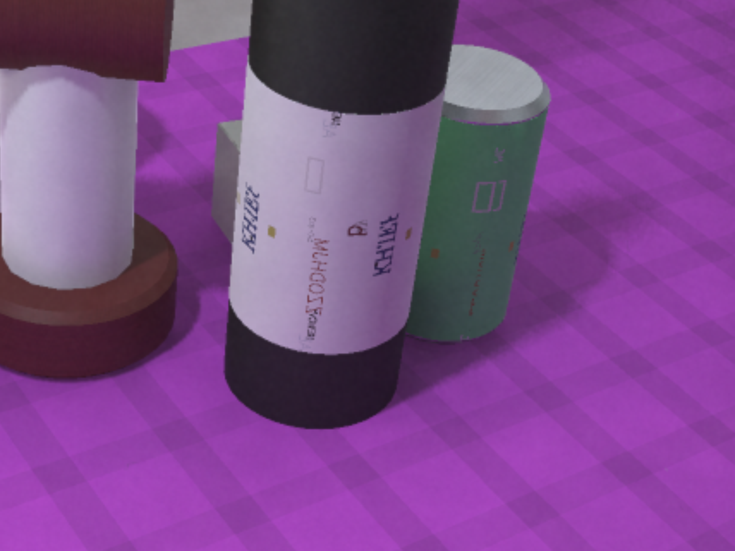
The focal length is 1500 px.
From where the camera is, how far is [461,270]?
0.656m

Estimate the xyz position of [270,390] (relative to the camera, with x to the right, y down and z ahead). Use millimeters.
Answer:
(-40, 47, 620)

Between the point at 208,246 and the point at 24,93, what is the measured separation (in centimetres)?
16.7

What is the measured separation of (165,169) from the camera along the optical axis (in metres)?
0.778

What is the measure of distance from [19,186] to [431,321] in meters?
0.189

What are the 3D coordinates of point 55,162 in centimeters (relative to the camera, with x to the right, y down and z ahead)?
(-12.2, -4.4, 59.2)

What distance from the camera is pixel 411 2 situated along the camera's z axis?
1.717 ft

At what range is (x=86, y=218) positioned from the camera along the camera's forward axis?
2.001ft

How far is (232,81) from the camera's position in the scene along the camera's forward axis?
864 mm

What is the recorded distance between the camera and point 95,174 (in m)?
0.599

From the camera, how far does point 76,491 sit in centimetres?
58.2

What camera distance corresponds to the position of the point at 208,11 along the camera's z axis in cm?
274.6

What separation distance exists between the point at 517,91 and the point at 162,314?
0.178m
